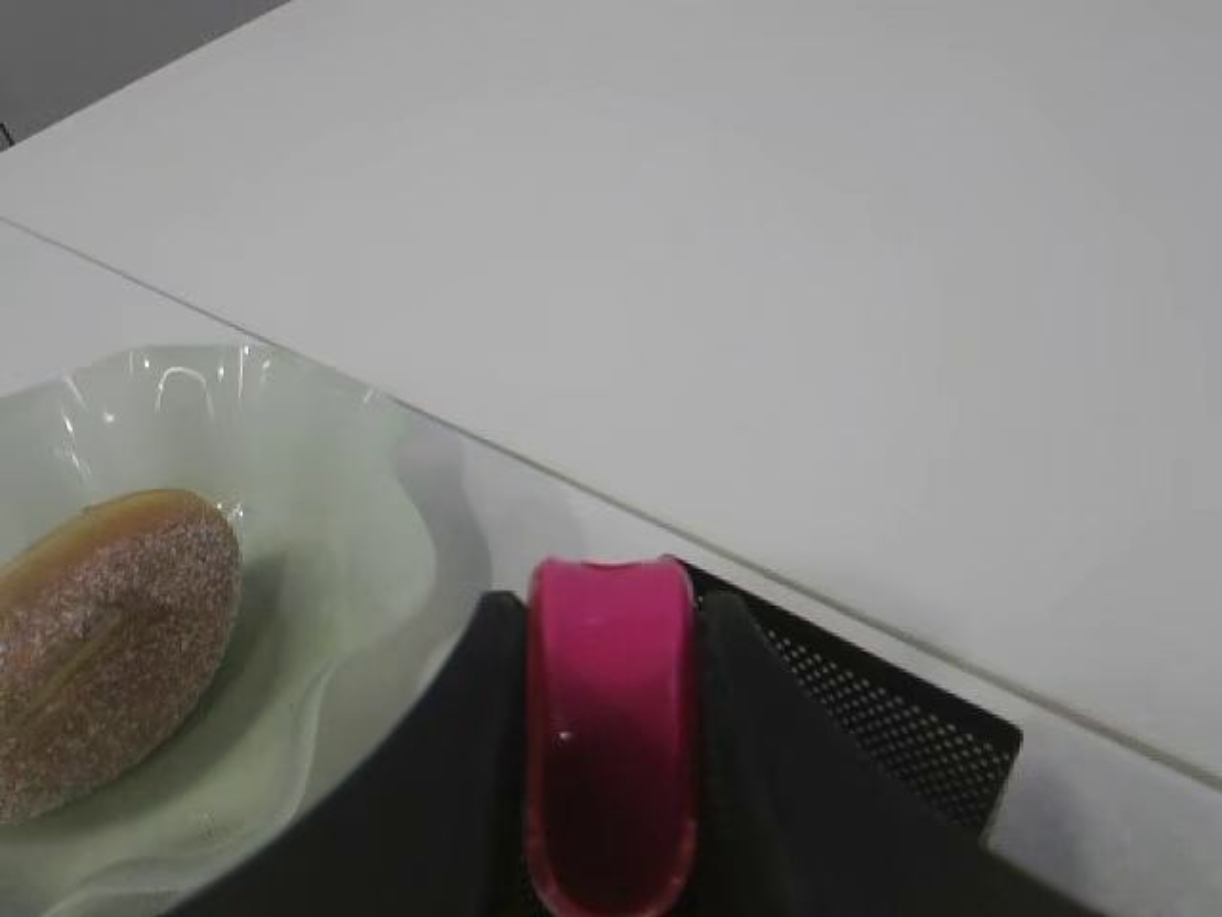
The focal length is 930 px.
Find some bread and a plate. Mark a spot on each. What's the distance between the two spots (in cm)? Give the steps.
Bread: at (121, 602), depth ≈ 26.6 cm
Plate: at (252, 428), depth ≈ 34.9 cm
Gap in the image plane ≈ 4.8 cm
Depth gap = 34.9 - 26.6 = 8.3 cm
Distance = sqrt(gap in the image plane^2 + depth gap^2) = sqrt(4.8^2 + 8.3^2) = 9.6 cm
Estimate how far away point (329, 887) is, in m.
0.062
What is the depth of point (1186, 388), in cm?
34.7
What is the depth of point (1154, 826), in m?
0.238
